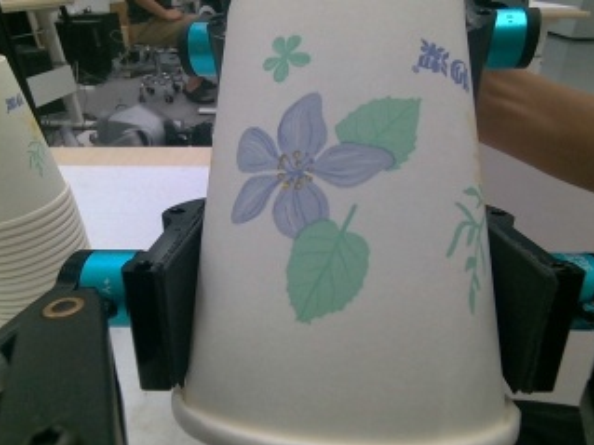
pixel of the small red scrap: not found
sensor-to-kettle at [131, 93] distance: can't see any kettle
